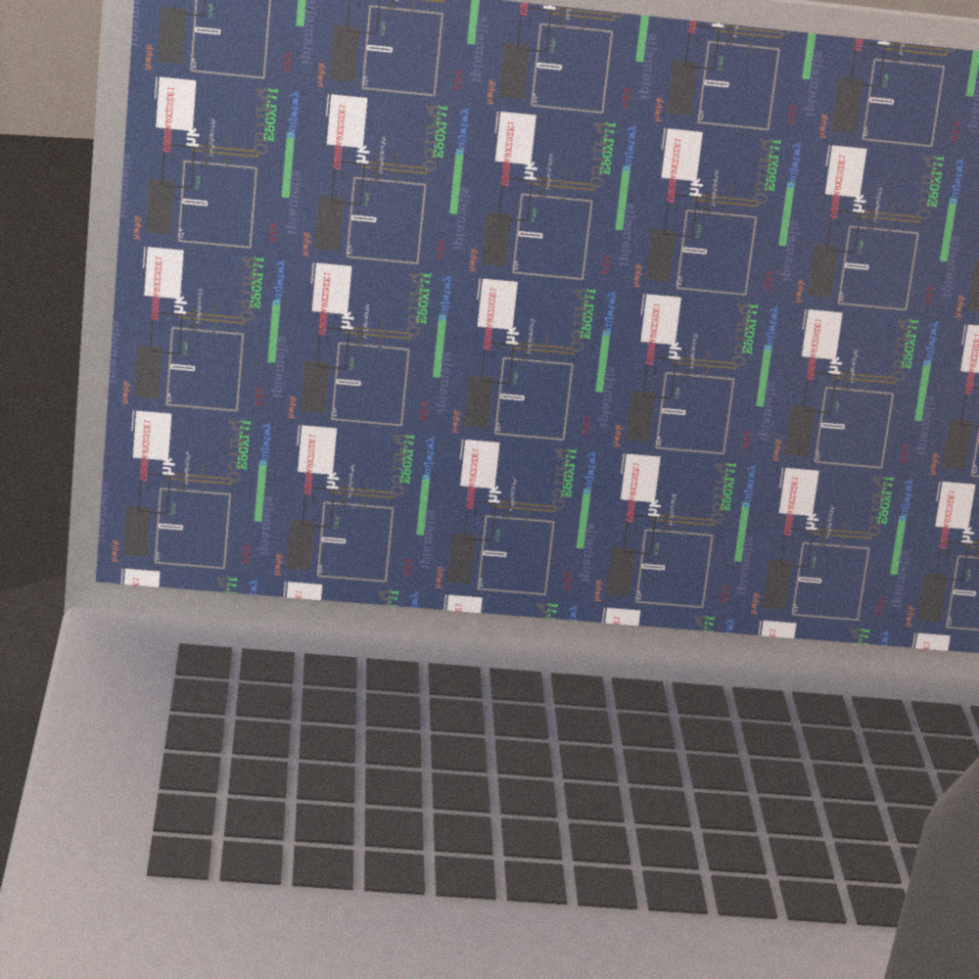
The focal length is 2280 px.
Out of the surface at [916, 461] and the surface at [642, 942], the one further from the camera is the surface at [916, 461].
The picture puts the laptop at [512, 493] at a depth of 70.5 cm.
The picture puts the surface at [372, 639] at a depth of 71.0 cm.
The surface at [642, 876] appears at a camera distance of 62.1 cm.
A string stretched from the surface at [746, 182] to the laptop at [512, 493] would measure 11.8 cm.
